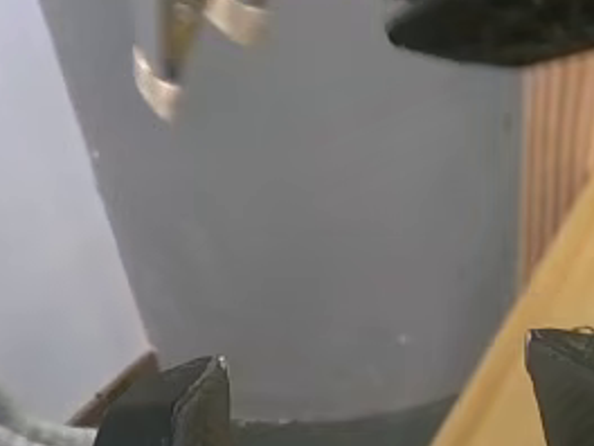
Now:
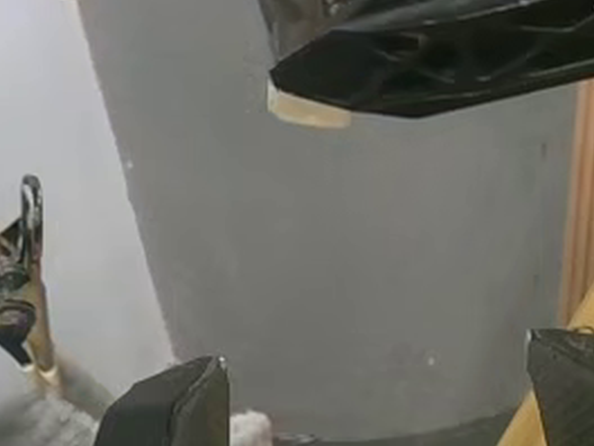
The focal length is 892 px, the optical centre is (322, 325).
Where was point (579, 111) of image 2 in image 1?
[528, 88]
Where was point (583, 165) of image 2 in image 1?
[534, 140]
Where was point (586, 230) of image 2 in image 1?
[539, 204]
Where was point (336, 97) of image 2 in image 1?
moved
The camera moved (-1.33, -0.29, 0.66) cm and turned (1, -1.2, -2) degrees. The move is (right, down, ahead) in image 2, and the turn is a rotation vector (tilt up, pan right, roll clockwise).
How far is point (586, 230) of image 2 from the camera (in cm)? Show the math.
Same point in image 1: (539, 204)
Lens distortion: small
Without the rotation = (539, 204) rotated by (-1, 1.2, 2) degrees = (562, 227)
Shift in x = 562 − 586 = -24 px
Pixels from centre = 562 − 322 = 240 px
Depth = (focal length × move right − pixels from centre × move ahead) / shift = (892 × (-1.33) − 240 × 0.66) / (-24) = (-1186.36 − 158.4) / (-24) = -1344.76 / (-24) = 56.0 cm
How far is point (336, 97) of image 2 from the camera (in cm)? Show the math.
Same point in image 1: it moved, so can't triangulate
Depth ≈ 15.9 cm
